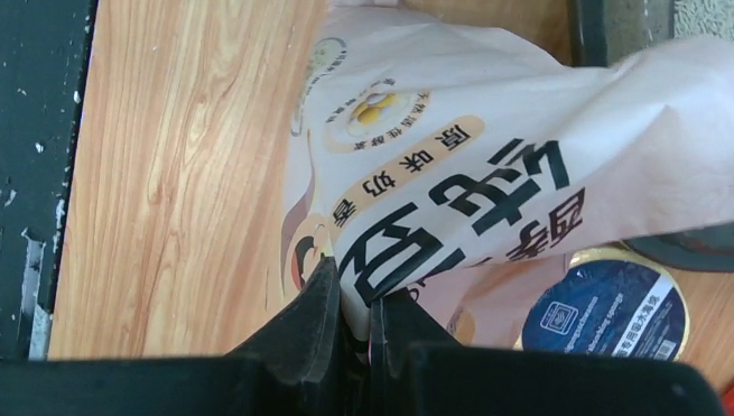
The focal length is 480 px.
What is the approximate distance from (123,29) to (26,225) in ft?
0.497

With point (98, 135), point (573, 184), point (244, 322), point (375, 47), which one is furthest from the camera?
point (244, 322)

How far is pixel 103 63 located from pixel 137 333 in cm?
18.7

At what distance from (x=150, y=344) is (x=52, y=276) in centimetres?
8.4

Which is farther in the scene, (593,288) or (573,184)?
(593,288)

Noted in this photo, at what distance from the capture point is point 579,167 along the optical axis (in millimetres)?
112

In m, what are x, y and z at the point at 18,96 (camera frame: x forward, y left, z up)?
(0.298, 0.222, 0.071)

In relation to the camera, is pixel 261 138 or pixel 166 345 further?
pixel 166 345

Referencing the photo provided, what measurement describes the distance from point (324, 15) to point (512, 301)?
0.191 meters

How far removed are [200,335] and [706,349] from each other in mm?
353

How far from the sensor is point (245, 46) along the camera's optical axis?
28.9 cm

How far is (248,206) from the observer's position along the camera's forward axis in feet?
1.033

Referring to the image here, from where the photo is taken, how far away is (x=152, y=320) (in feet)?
1.110

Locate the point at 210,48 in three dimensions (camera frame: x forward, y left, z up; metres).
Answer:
(0.290, 0.095, 0.097)

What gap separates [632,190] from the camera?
0.398 ft

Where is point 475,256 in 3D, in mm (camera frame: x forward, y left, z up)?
(113, -25, -11)

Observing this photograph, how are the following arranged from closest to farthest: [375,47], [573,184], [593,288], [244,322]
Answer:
[573,184] < [375,47] < [593,288] < [244,322]

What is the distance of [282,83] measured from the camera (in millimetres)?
294

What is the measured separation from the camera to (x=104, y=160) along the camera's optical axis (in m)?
0.309

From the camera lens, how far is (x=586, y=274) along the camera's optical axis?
27.9 centimetres

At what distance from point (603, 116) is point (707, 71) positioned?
2.4cm

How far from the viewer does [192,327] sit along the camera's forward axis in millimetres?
339

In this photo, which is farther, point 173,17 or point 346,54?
point 173,17
